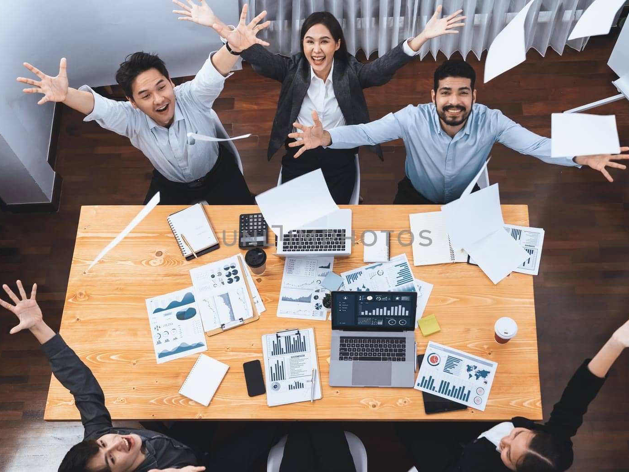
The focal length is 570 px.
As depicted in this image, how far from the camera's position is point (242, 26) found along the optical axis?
2.39m

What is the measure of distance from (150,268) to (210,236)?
264 mm

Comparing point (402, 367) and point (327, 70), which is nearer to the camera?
point (402, 367)

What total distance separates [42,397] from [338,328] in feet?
5.70

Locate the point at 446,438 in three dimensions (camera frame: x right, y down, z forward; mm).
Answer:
(503, 772, 2170)

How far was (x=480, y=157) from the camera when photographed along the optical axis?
2440 mm

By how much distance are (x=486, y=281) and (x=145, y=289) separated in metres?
1.30

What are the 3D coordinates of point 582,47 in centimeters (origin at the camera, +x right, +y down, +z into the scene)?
(170, -120, 359)

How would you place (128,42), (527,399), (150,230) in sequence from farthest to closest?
(128,42) → (150,230) → (527,399)

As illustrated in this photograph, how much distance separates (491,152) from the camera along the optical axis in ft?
11.0

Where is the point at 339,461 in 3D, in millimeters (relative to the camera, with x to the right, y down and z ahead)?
(93, 817, 2073)

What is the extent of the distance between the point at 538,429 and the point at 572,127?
110 centimetres

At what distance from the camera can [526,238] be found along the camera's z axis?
2.20 m

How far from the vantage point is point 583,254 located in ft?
9.98

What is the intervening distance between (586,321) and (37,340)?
112 inches

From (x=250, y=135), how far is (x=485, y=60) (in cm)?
160

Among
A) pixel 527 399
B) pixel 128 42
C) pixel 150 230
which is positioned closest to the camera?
pixel 527 399

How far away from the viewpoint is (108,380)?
2.07 m

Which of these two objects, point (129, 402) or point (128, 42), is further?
point (128, 42)

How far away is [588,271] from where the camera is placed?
118 inches

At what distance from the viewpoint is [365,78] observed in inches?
107

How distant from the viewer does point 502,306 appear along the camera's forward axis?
209 centimetres

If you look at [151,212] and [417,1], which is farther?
[417,1]
